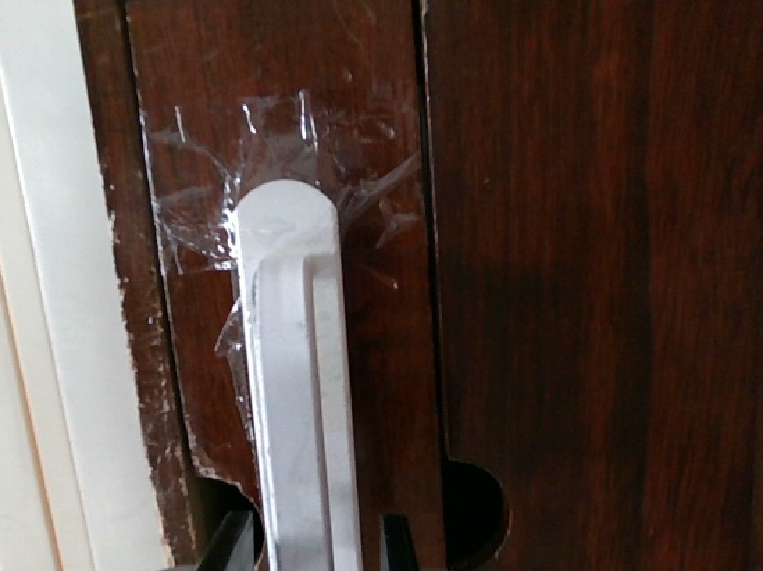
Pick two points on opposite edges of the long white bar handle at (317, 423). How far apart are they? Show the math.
Real span ~ 2.7 cm
Edges: (255, 428), (351, 421)
Span in pixels = sqrt((351 - 255)**2 + (428 - 421)**2) = 96 px
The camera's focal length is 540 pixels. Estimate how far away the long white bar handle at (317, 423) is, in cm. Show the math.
Depth = focal length * real span / span in pixels = 540 * 2.7 / 96 = 15.2 cm
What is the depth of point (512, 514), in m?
0.181
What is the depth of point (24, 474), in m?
0.185
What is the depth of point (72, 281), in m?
0.170
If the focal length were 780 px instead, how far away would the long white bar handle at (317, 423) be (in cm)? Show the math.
Depth = focal length * real span / span in pixels = 780 * 2.7 / 96 = 21.9 cm
